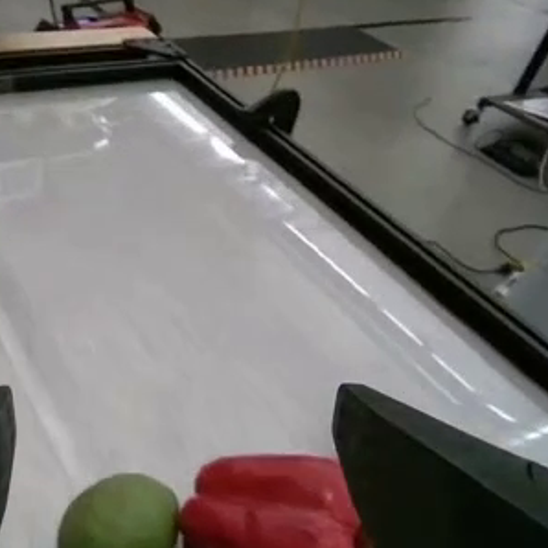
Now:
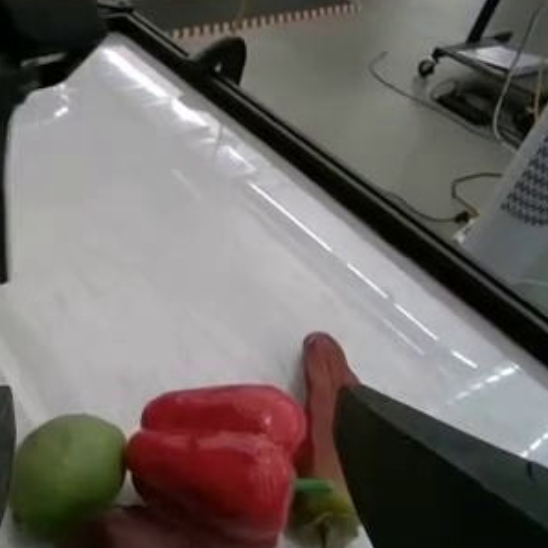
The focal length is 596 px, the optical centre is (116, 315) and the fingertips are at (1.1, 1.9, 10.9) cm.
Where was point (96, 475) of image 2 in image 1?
[148, 540]
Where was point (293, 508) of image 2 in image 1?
out of view
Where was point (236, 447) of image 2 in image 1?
[297, 524]
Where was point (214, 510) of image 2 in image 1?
out of view
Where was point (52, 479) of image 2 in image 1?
[105, 542]
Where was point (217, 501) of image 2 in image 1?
out of view
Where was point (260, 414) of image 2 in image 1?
[321, 490]
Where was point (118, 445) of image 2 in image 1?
[171, 510]
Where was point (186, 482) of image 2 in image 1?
out of view
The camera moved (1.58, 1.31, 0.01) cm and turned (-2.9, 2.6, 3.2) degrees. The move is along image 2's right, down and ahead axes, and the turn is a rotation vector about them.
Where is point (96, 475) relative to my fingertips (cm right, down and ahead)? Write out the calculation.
Same point in image 1: (148, 540)
Lens distortion: small
With the camera's turn undone = (148, 540) rotated by (2.9, -2.6, -3.2) degrees = (132, 504)
Shift in x = 132 - 96 = 36 px
Pixels from centre = 132 - 116 = 16 px
Depth = (focal length * move right - pixels from centre * move ahead) / shift = (596 * 1.58 - 16 * 0.01) / 36 = (941.68 - 0.16) / 36 = 941.52 / 36 = 26.2 cm
Right of the camera = (x - centre x) * depth / focal length = (96 - 116) * 26.2 / 596 = -0.9 cm
Down from the camera = (y - centre y) * depth / focal length = (475 - 315) * 26.2 / 596 = 7.0 cm
From the fingertips = (right, down, depth) - fingertips = (-0.9, 7.0, 26.2) - (1.1, 1.9, 10.9) = (-2.0, 5.1, 15.3) cm
Is that point where the fingertips would close? no
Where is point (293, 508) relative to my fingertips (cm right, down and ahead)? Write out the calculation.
Same point in image 1: out of view, so can't triangulate
Depth ≈ 26.7 cm
Right of the camera = (x - centre x) * depth / focal length = (293 - 116) * 26.7 / 596 = 7.9 cm
Down from the camera = (y - centre y) * depth / focal length = (508 - 315) * 26.7 / 596 = 8.6 cm
From the fingertips = (right, down, depth) - fingertips = (7.9, 8.6, 26.7) - (1.1, 1.9, 10.9) = (6.8, 6.7, 15.8) cm
Is that point where the fingertips would close? no
